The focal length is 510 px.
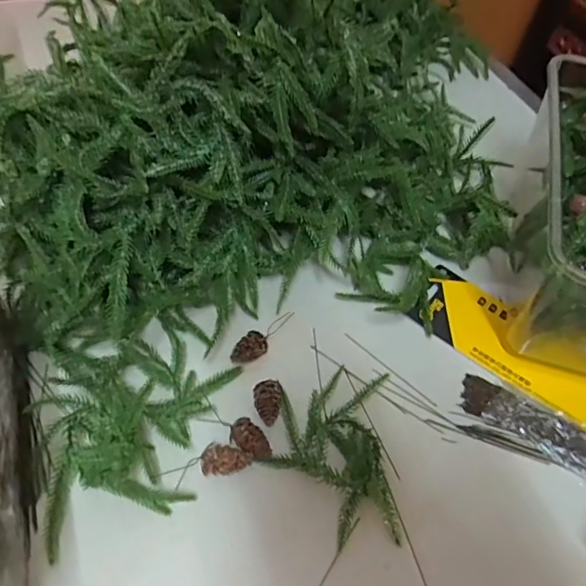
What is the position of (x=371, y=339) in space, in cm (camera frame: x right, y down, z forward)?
(7.1, 4.3, 46.1)

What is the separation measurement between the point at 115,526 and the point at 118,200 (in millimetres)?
238

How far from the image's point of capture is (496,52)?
1.248 m

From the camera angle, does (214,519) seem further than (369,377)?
No

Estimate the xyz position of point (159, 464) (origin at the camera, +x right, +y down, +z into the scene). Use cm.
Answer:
(-10.2, 13.1, 38.7)

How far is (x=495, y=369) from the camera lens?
0.452 m

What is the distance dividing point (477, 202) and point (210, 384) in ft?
0.990

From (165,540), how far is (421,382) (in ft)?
0.785

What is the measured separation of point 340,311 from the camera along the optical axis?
47.6 centimetres

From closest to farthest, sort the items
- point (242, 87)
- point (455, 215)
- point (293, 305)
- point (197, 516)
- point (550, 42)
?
1. point (197, 516)
2. point (242, 87)
3. point (293, 305)
4. point (455, 215)
5. point (550, 42)

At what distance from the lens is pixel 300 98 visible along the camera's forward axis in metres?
0.426

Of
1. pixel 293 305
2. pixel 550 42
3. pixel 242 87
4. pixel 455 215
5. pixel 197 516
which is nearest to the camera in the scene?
pixel 197 516

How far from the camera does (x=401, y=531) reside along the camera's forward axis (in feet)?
1.204

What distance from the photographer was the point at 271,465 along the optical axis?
0.389 m

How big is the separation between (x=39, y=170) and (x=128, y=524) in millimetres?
271

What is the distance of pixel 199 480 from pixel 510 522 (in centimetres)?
23.8

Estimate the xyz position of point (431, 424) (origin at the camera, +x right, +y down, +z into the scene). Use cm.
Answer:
(11.5, 10.9, 42.2)

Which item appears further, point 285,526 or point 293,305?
point 293,305

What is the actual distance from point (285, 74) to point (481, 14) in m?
1.006

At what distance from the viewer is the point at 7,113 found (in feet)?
1.205

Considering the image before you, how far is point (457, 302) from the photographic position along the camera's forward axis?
0.492 meters

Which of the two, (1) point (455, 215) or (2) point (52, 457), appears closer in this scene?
(2) point (52, 457)

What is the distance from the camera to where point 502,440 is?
0.415 meters
